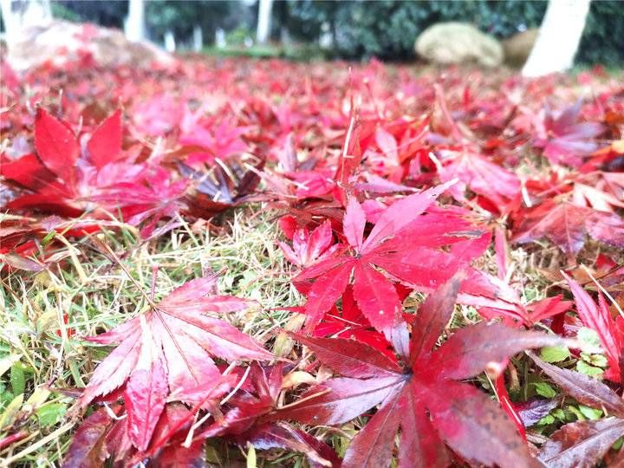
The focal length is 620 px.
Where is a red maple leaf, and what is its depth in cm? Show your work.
Position in the image: (420, 393)
Opposite edges: (277, 411), (558, 341)
Apparent size = sqrt((558 - 277)**2 + (411 - 341)**2) = 290 px
True size ~ 7.4 cm
Depth = focal length * true size / apparent size = 620 * 7.4 / 290 = 15.8 cm
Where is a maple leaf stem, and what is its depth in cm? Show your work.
Position in the image: (129, 276)
Opposite edges: (102, 243), (156, 308)
Apparent size = sqrt((156 - 102)**2 + (308 - 243)**2) = 85 px
True size ~ 2.6 cm
Depth = focal length * true size / apparent size = 620 * 2.6 / 85 = 19.0 cm
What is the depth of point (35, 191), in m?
0.25
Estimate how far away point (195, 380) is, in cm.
17.3
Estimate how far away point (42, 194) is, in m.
0.24
